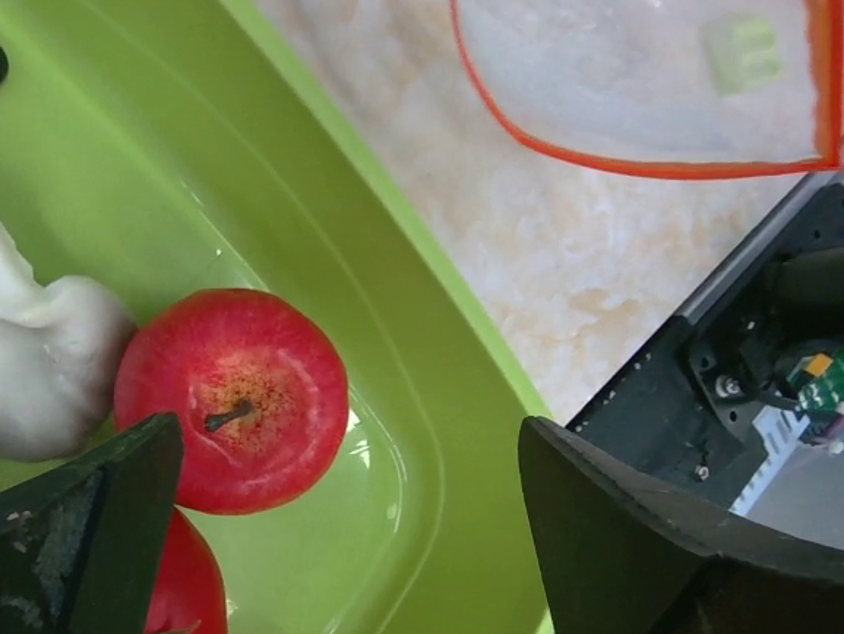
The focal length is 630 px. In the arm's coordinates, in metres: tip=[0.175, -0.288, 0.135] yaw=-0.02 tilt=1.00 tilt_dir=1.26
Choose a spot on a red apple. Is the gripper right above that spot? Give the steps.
Red apple: pixel (233, 365)
Where the gripper would land: (278, 425)
Gap right in the image ≈ -0.015 m
Gap up in the image ≈ 0.019 m
Image right, in the arm's axes = (cos(yaw), sin(yaw)) = (cos(-0.02), sin(-0.02)) = (1.000, -0.020)
Image up, in the arm's axes = (-sin(yaw), cos(yaw)) = (0.020, 1.000)
Move = gap right × image right + gap up × image up = -0.015 × (1.000, -0.020) + 0.019 × (0.020, 1.000) = (-0.015, 0.019) m
Target = tip + move = (0.175, -0.288) + (-0.015, 0.019) = (0.160, -0.269) m
Length of the move = √((-0.015)² + 0.019²) = 0.024 m
Lined up (within 0.02 m)? 0.024 ≥ 0.02, so no
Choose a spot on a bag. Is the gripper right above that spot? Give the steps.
Bag: pixel (660, 88)
Where the gripper would land: (278, 425)
Gap right in the image ≈ 0.252 m
Gap up in the image ≈ 0.191 m
Image right, in the arm's axes = (cos(yaw), sin(yaw)) = (cos(-0.02), sin(-0.02)) = (1.000, -0.020)
Image up, in the arm's axes = (-sin(yaw), cos(yaw)) = (0.020, 1.000)
Move = gap right × image right + gap up × image up = 0.252 × (1.000, -0.020) + 0.191 × (0.020, 1.000) = (0.256, 0.186) m
Target = tip + move = (0.175, -0.288) + (0.256, 0.186) = (0.431, -0.102) m
Length of the move = √(0.256² + 0.186²) = 0.316 m
Lined up (within 0.02 m)? 0.316 ≥ 0.02, so no
